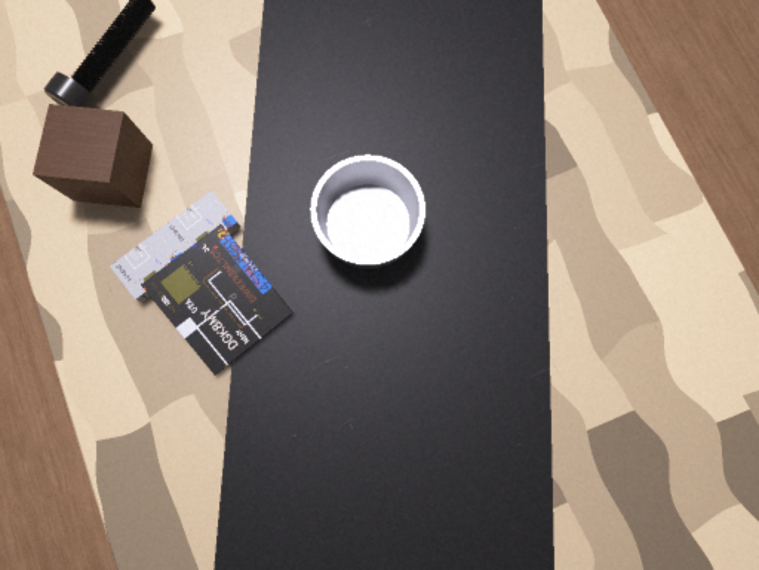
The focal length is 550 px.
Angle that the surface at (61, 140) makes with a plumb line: 90°
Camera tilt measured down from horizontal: 79°
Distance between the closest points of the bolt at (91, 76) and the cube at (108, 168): 11 mm
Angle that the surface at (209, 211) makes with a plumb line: 90°
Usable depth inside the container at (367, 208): 39 mm
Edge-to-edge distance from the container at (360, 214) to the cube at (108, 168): 149 mm
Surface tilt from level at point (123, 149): 89°
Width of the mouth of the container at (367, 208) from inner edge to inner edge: 80 mm
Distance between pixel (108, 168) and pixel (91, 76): 110 mm
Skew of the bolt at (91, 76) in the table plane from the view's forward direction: 27°
